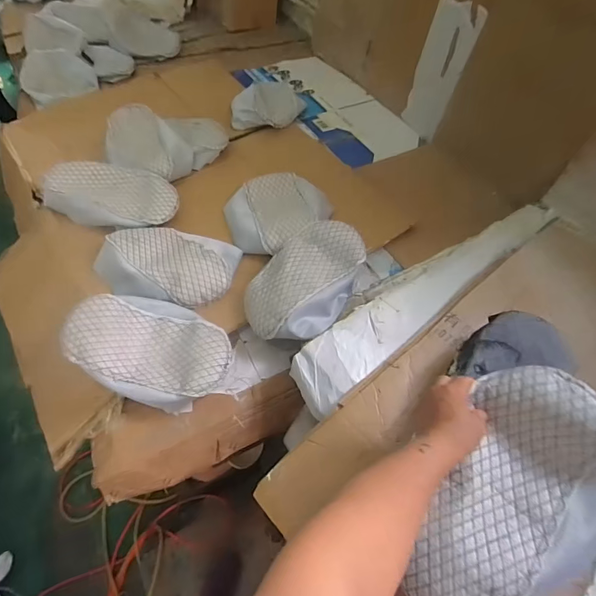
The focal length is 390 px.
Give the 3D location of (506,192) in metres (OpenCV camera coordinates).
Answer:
(0.545, -0.278, 1.060)

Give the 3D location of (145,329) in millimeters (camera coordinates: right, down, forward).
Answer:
(-305, 63, 762)

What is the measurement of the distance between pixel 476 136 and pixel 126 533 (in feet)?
5.151

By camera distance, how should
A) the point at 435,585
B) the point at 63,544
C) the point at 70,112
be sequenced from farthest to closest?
the point at 63,544 > the point at 70,112 > the point at 435,585

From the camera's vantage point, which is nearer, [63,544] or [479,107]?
[479,107]

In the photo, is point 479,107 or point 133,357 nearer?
point 133,357

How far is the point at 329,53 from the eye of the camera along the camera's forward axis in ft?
4.833

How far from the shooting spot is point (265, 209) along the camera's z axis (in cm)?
97.1

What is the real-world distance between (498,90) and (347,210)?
1.549ft

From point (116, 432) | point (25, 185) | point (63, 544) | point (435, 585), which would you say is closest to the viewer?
point (435, 585)

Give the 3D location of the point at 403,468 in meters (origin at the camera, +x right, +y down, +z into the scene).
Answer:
(0.100, 0.163, 0.384)

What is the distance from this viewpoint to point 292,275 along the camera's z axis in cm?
78.7

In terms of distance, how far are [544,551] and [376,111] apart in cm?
123.0

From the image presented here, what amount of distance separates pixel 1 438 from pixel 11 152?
102.7 centimetres

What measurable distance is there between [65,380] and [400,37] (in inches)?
52.54

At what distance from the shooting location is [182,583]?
1098 mm

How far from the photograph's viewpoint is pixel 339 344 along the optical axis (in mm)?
731

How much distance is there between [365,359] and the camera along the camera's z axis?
2.321 ft

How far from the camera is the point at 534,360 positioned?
0.601 m

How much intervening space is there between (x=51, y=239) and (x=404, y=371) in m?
0.872

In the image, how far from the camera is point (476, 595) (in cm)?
42.8

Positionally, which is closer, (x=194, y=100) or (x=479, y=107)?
(x=479, y=107)

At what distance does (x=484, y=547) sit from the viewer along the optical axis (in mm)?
446
